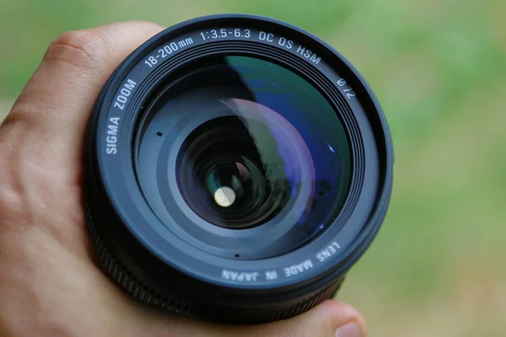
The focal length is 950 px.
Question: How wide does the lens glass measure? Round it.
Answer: 0.06m.

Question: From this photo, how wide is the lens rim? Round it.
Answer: 0.08m.

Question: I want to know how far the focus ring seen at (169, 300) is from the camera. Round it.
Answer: 0.23m.

